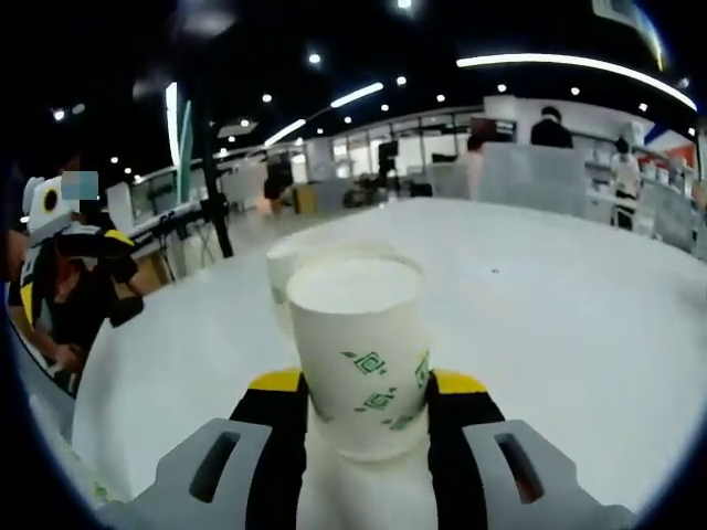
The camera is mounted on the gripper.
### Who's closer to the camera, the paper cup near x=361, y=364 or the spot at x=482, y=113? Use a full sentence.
Of the paper cup near x=361, y=364 and the spot at x=482, y=113, the shallower in depth is the paper cup near x=361, y=364.

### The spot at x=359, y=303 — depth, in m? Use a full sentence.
The estimated depth of the spot at x=359, y=303 from the camera is 0.07 m.

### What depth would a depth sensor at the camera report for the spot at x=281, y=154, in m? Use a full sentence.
Judging by eye, the spot at x=281, y=154 is 4.70 m from the camera.

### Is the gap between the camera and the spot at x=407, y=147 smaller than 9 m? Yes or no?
yes

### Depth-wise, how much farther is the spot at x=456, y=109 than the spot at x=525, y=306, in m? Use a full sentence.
Depth-wise, the spot at x=456, y=109 exceeds the spot at x=525, y=306 by 3.82 m.

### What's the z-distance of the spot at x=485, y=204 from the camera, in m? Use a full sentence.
The depth of the spot at x=485, y=204 is 0.77 m.

